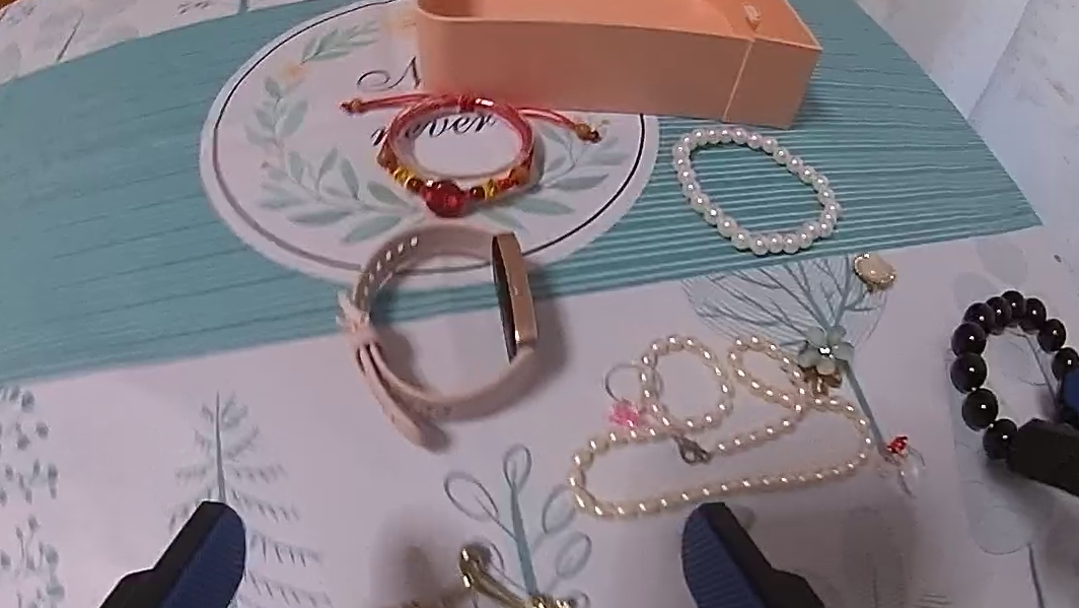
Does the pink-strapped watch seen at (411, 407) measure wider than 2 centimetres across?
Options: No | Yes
Yes

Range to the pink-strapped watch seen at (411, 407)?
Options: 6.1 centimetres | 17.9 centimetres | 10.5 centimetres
17.9 centimetres

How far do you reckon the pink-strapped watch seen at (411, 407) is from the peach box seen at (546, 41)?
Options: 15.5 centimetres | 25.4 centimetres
15.5 centimetres

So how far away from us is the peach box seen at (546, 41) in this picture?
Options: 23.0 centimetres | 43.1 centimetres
23.0 centimetres

